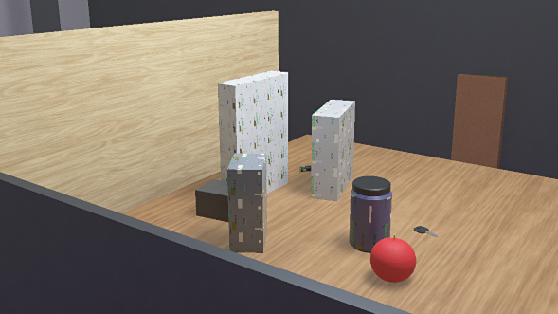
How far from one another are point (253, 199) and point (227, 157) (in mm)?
231

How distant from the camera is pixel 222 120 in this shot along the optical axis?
4.007ft

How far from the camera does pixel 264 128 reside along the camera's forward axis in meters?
1.286

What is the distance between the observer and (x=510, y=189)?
136.1 cm

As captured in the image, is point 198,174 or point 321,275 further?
point 198,174

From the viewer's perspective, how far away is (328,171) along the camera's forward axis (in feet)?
4.199

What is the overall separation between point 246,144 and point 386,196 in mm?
352

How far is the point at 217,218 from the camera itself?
1201 mm

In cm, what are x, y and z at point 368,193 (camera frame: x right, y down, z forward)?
(16.0, 6.6, 102.4)

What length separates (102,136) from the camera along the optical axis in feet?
4.288

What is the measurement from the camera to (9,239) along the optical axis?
3.095 ft

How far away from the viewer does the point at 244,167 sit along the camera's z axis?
3.356 feet

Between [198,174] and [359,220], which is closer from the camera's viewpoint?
[359,220]

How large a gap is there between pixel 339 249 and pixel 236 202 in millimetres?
216

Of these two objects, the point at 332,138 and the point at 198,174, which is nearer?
the point at 332,138

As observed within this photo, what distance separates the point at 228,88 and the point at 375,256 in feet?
1.546

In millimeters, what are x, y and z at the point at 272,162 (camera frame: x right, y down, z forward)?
(-16, 13, 1335)
